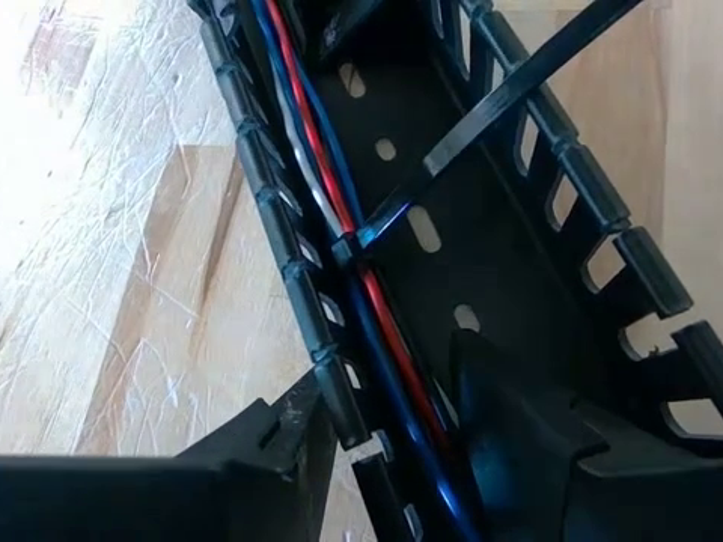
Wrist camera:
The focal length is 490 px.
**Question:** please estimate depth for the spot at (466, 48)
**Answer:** 102mm

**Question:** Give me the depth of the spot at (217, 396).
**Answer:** 103mm

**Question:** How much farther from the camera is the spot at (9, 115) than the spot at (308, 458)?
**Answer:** 75mm

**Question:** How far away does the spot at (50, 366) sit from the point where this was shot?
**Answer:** 115mm

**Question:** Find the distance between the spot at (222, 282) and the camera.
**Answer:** 108mm

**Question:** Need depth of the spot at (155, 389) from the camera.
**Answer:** 106mm

